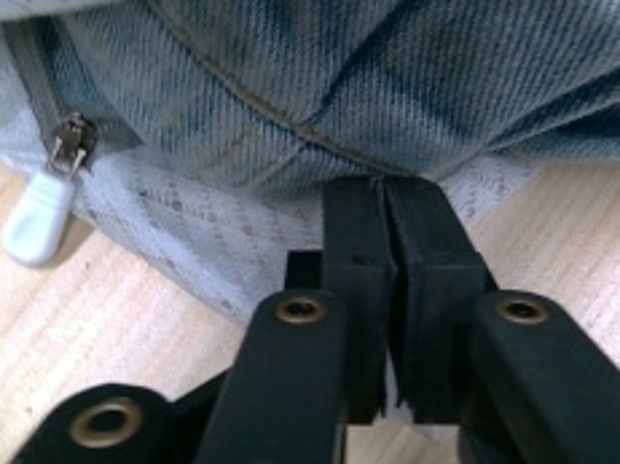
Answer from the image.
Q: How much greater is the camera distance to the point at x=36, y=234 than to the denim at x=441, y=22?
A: ~31 mm.
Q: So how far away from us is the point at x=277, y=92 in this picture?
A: ~98 mm.
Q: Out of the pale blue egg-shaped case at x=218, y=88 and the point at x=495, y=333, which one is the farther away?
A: Not in this picture.
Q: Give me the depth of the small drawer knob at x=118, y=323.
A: No small drawer knob in view.
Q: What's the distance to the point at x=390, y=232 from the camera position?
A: ~93 mm.
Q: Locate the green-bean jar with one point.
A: Green-bean jar not visible.
